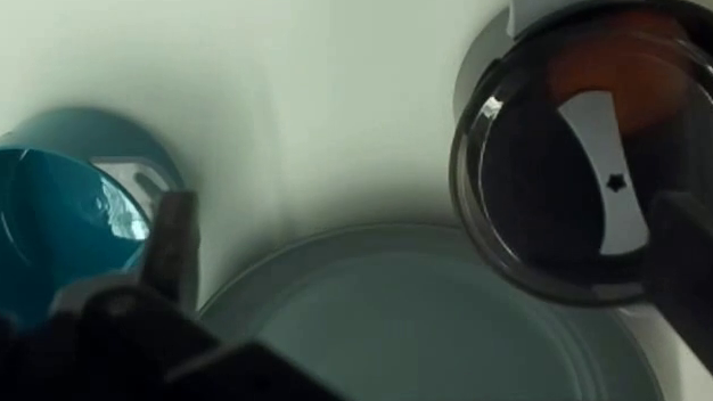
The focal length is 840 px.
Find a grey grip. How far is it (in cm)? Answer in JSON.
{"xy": [601, 156], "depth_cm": 30.8}
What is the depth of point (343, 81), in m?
0.410
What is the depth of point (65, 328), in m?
0.117
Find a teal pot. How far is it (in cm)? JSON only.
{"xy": [16, 235], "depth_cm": 44.8}
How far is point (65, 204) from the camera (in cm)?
44.4
